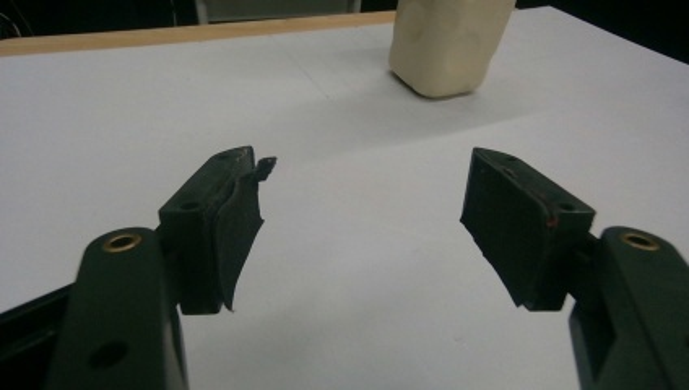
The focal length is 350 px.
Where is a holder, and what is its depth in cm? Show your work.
Pixel: (449, 44)
Edges: (390, 49), (496, 49)
Apparent size = 496 − 390 = 106 px
True size ≈ 9.8 cm
Distance = focal length × true size ÷ apparent size = 350 × 9.8 ÷ 106 = 32.4 cm
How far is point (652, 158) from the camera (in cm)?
31.4
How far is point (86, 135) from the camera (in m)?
0.254
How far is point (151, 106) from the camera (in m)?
0.288
